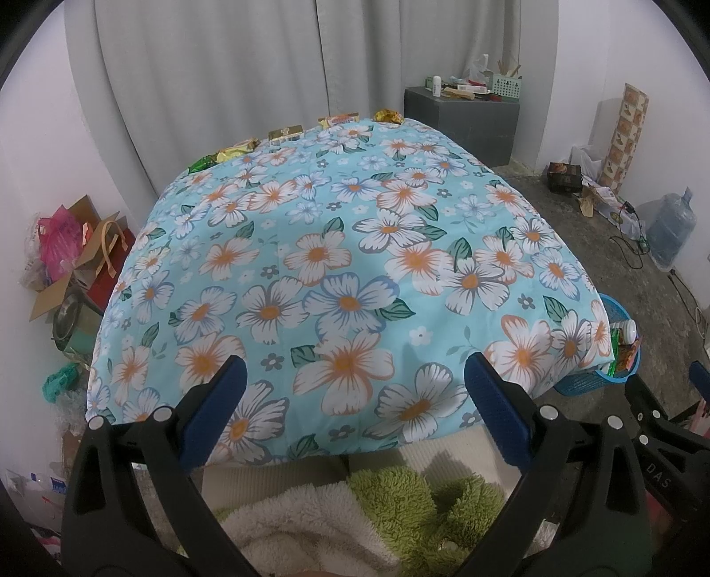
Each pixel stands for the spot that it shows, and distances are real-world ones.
* **range the spot at pixel column 211, row 210 to the spot at pixel column 575, row 213:** 153.9 cm
* **farther target (the spot at pixel column 495, row 381, the yellow wrapper at column 234, row 150):** the yellow wrapper at column 234, row 150
* **deeper object, the spot at pixel column 362, row 166 vs the spot at pixel column 208, row 104:** the spot at pixel column 208, row 104
